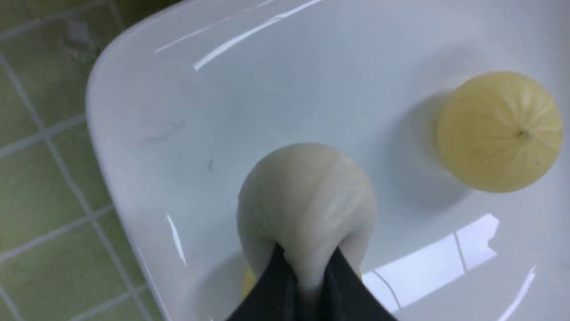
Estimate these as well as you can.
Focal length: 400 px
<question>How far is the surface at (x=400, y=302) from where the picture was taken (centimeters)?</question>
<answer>Somewhere near 22.1 cm.</answer>
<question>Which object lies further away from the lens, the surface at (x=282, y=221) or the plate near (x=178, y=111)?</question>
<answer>I think the plate near (x=178, y=111).</answer>
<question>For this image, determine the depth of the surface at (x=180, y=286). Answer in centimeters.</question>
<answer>It's 17.8 cm away.</answer>
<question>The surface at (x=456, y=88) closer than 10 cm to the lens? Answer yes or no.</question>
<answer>no</answer>
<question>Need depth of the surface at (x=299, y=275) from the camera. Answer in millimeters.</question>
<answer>It's about 94 mm away.</answer>
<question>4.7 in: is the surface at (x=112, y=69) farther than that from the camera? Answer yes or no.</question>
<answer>yes</answer>
